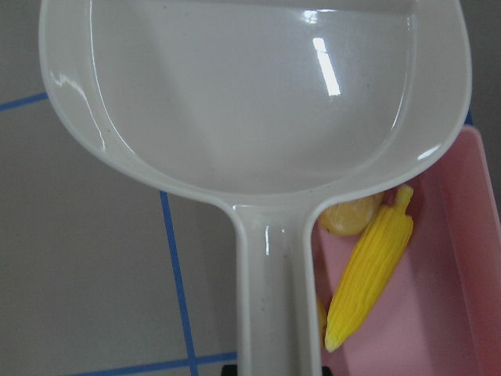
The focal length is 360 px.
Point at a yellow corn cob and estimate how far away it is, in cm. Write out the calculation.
Pixel: (383, 242)
Opposite edges: (326, 348), (411, 188)
Apparent size = √((411 − 326)² + (348 − 188)²) = 181 px
Real size ≈ 21.5 cm
Distance from the camera = focal length × real size ÷ apparent size = 360 × 21.5 ÷ 181 = 42.8 cm
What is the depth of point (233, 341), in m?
0.483
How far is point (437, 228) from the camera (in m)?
0.446
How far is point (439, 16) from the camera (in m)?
0.204
